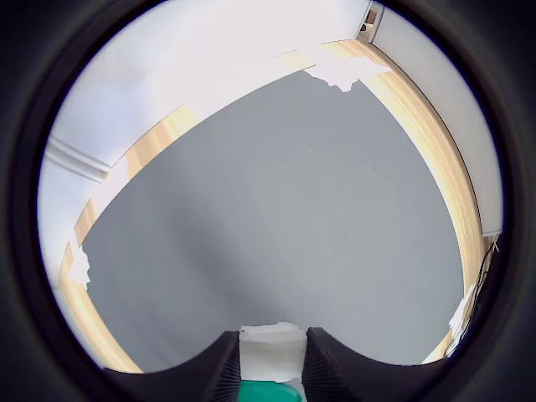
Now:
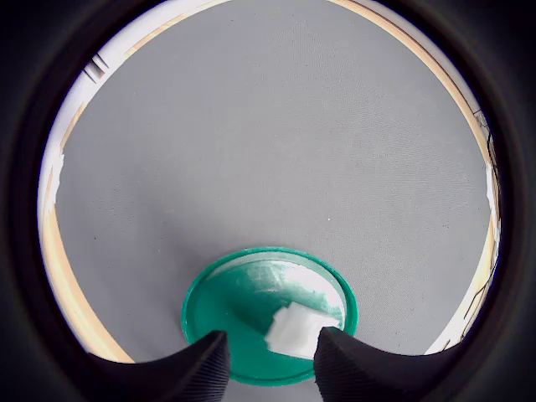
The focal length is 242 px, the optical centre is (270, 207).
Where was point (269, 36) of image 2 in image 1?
[289, 238]
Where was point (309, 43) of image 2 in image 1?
[326, 252]
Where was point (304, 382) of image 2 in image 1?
out of view
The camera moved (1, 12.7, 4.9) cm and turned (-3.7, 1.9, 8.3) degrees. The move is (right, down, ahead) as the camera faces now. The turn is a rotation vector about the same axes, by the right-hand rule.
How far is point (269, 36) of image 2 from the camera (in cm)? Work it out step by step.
Same point in image 1: (289, 238)
Lens distortion: too large to triangulate
Depth: about 11.5 cm
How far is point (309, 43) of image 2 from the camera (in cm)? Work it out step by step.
Same point in image 1: (326, 252)
Lens distortion: too large to triangulate
Depth: about 11.5 cm
